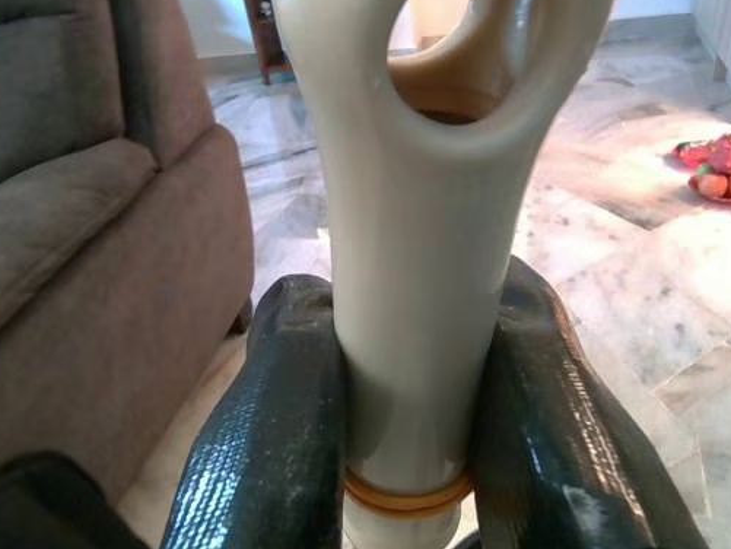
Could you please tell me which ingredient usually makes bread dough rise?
Yeast

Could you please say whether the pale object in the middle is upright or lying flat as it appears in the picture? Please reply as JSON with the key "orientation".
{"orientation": "upright"}

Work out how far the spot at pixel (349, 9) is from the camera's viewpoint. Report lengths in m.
Approximately 0.056 m.

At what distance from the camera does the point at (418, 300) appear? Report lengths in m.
Depth: 0.066 m.

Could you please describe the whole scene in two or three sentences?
A gripper with dark, shiny fingers is holding a pale, cream-coloured tubular object in an indoor room with a marble-like tiled floor. A brownish-grey upholstered sofa or armchair stands on the left. Some red and orange items lie on the floor at the right edge.

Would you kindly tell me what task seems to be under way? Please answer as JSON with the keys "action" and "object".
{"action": "gripping", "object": "cream-coloured tubular object with rounded openings"}

